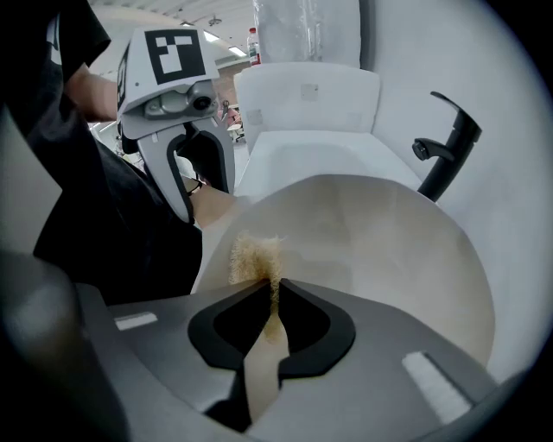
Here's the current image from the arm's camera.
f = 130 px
pixel (291, 140) z-depth - 36.7 centimeters
camera-to-pixel (353, 116) distance - 36.5 centimeters
camera range to pixel (190, 205) - 12.3 centimeters
pixel (222, 147) depth (from camera) - 14.4 centimeters
pixel (384, 286) camera depth - 13.7 centimeters
shallower of pixel (256, 135) and pixel (376, 274) - Pixel (376, 274)
distance between pixel (222, 147) and pixel (256, 135) - 39.1 centimeters
